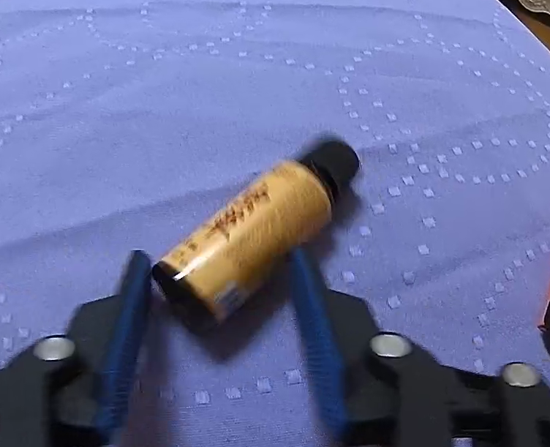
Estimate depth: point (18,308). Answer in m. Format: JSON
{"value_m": 0.122}
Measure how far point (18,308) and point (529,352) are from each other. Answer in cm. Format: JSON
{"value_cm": 16.0}
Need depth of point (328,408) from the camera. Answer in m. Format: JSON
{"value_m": 0.080}
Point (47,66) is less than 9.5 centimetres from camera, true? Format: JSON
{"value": false}
